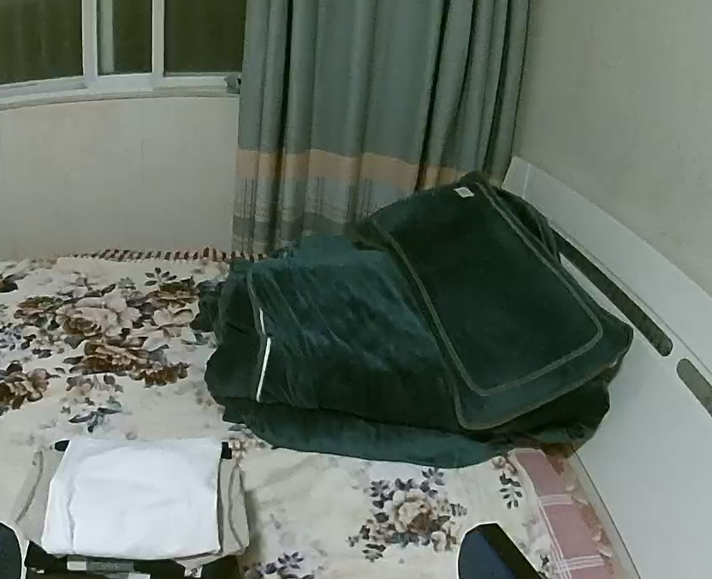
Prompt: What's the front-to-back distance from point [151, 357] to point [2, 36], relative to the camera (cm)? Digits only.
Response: 31

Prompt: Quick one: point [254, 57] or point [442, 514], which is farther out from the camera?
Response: point [254, 57]

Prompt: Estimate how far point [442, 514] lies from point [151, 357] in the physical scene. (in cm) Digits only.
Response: 68

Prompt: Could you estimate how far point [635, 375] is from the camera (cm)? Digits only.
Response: 97

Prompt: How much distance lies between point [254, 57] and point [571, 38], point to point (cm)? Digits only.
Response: 89

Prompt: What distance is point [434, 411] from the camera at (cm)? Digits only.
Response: 93

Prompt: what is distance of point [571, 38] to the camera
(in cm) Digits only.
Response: 127

